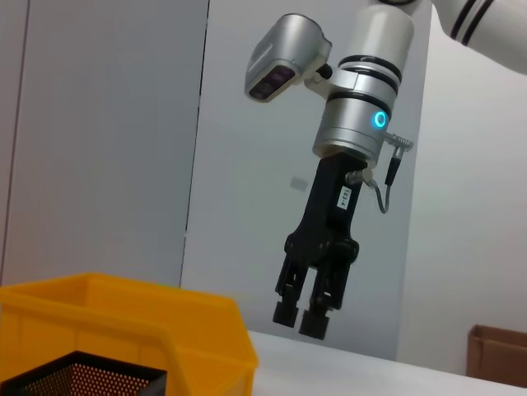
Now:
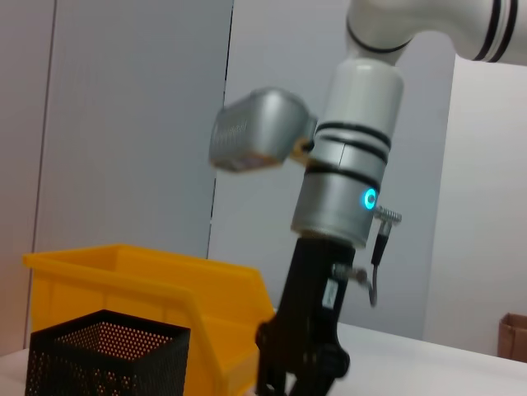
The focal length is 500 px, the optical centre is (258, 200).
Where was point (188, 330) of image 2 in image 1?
[165, 372]
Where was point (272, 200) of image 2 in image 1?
[246, 222]
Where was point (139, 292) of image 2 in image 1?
[113, 328]
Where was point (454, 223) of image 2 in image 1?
[423, 238]
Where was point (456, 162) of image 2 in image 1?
[423, 177]
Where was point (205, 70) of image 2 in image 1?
[177, 93]
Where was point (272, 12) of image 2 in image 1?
[244, 36]
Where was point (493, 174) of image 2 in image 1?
[459, 189]
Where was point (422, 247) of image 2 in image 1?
[394, 267]
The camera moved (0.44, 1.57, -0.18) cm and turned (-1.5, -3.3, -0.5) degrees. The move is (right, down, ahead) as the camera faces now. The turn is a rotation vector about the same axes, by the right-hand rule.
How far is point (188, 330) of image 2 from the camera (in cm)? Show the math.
In image 1: (165, 372)
Lens distortion: small
Corrected for the turn = (165, 372) rotated by (1.5, 3.3, 0.5) degrees = (194, 355)
Parallax in y = 355 - 330 = 25 px
Pixels from centre = 355 - 200 = 155 px
Depth = (focal length × move down - pixels from centre × move ahead) / parallax = (500 × 1.57 - 155 × (-0.18)) / 25 = (785 - (-27.9)) / 25 = 812.9 / 25 = 32.5 cm
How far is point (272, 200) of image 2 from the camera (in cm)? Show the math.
In image 1: (246, 222)
Lens distortion: small
Corrected for the turn = (246, 222) rotated by (1.5, 3.3, 0.5) degrees = (275, 209)
Parallax in y = 209 - 200 = 9 px, too small to triangulate
Estimated depth ≈ 91.9 cm
